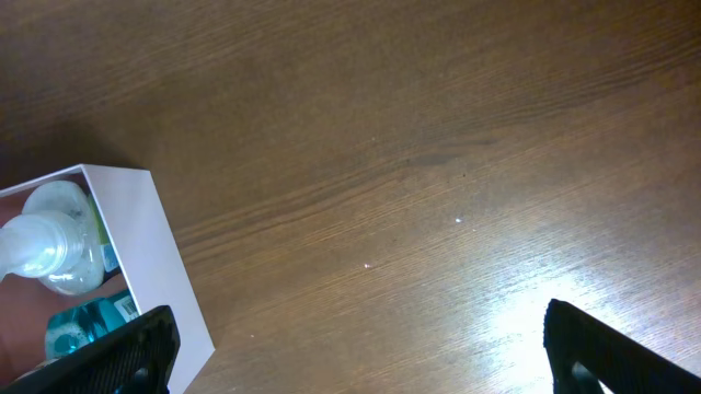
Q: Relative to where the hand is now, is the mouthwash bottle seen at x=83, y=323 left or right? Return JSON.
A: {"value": "left"}
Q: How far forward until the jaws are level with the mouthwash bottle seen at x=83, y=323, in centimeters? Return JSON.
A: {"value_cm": 10.5}
